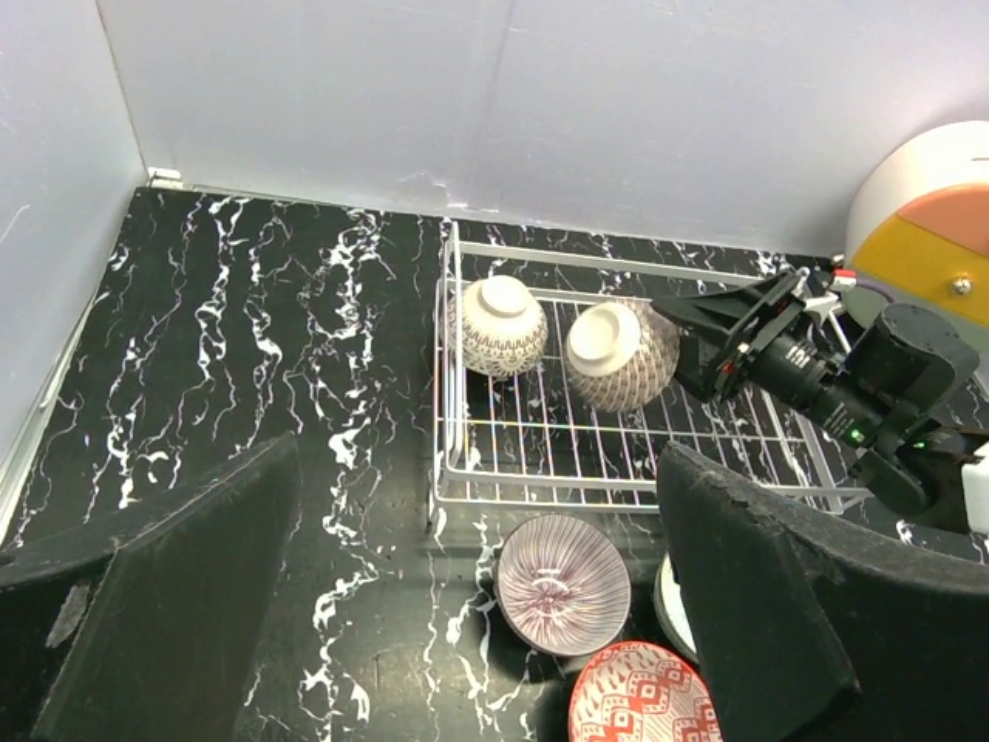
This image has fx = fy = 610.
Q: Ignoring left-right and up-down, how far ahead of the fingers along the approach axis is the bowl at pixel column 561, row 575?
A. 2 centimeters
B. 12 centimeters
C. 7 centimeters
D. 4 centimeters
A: B
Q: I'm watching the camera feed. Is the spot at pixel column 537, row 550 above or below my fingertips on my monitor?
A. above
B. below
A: B
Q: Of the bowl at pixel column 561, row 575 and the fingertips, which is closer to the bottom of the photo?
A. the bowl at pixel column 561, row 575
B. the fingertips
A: A
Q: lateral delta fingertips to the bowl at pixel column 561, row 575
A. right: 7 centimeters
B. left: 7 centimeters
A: A
